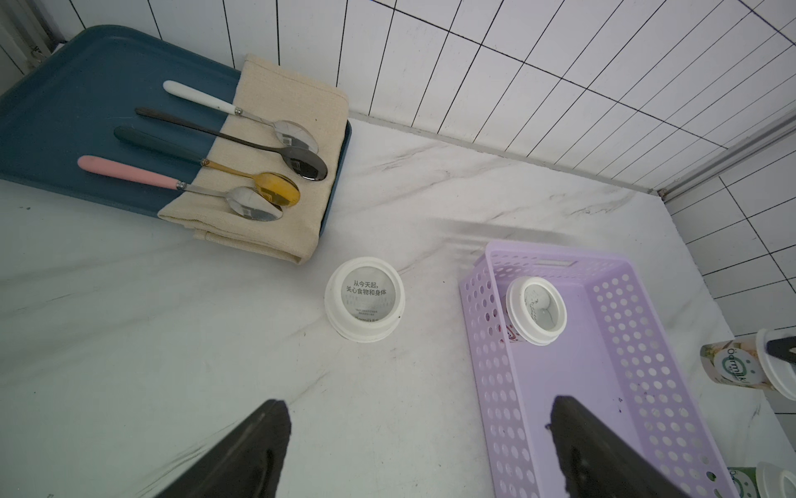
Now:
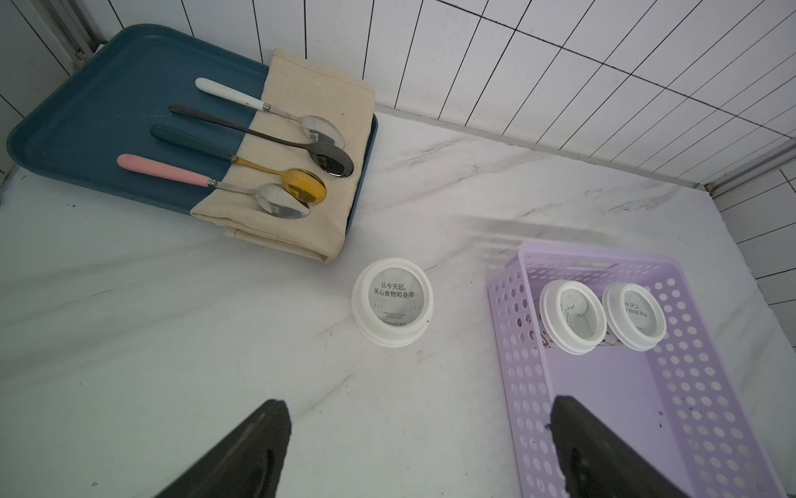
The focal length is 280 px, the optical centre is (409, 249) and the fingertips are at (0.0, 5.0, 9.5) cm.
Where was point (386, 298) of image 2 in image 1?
[359, 296]
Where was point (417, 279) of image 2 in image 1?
[388, 276]
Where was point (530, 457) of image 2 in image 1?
[499, 445]
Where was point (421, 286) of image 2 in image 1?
[393, 283]
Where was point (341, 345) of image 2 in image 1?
[315, 345]
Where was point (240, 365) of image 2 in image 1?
[211, 368]
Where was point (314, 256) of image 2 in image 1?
[287, 258]
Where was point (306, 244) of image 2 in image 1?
[279, 245]
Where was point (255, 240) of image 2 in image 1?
[226, 242]
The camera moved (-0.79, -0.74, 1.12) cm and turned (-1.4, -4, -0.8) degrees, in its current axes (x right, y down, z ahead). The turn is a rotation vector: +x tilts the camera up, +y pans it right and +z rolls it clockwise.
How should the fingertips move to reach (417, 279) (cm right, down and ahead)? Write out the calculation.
In image 1: (388, 276)
Lens distortion: small, but non-square pixels can throw off triangulation
Estimated depth ≈ 24.7 cm
Right of the camera ≈ 0.6 cm
Down from the camera ≈ 2.4 cm
Offset = (right, down, depth) − fingertips = (0.6, 2.4, 24.7) − (0.0, 5.0, 9.5) = (0.6, -2.6, 15.2) cm
Is that point where the fingertips would close? no
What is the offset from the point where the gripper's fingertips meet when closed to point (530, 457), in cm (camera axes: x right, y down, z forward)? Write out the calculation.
In image 1: (499, 445)
Lens distortion: small
Corrected for the turn = (499, 445) rotated by (1.4, 4, 0.8) degrees = (517, 441)
Disparity in y = 441 − 457 = -16 px
Pixels from centre = 441 − 249 = 192 px
Depth = (focal length × move down − pixels from centre × move ahead) / disparity = (280 × (-0.74) − 192 × 1.12) / (-16) = (-207.2 − 215.04) / (-16) = -422.24 / (-16) = 26.4 cm
Right of the camera ≈ 11.4 cm
Down from the camera ≈ 18.4 cm
Offset = (right, down, depth) − fingertips = (11.4, 18.4, 26.4) − (0.0, 5.0, 9.5) = (11.4, 13.4, 16.9) cm
Is that point where the fingertips would close? no
